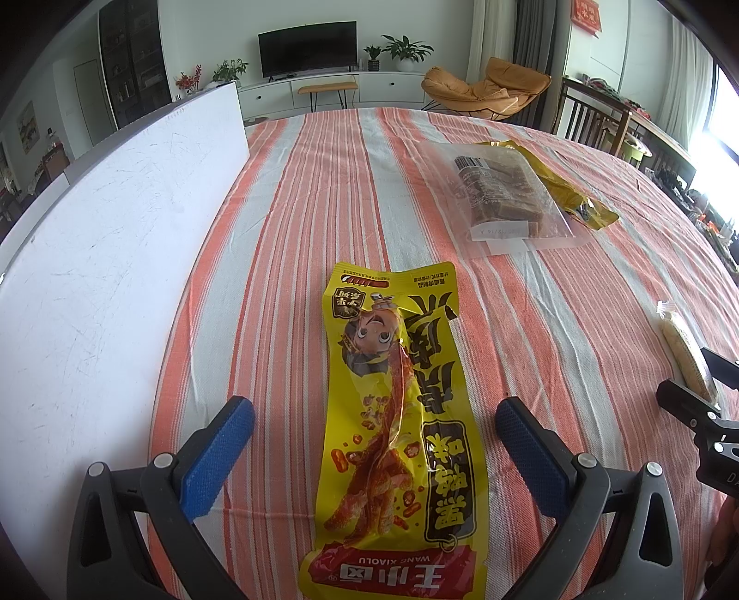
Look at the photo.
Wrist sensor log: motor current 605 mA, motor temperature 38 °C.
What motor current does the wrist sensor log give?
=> 605 mA
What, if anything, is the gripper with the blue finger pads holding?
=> It isn't holding anything.
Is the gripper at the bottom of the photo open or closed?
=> Open
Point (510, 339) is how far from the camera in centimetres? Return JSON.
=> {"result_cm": 13.0}
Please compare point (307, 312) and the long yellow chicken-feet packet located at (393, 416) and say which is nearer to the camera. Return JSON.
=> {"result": "long yellow chicken-feet packet located at (393, 416)"}
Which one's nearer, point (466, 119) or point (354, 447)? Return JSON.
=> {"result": "point (354, 447)"}
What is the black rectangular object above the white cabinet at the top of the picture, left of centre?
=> A television
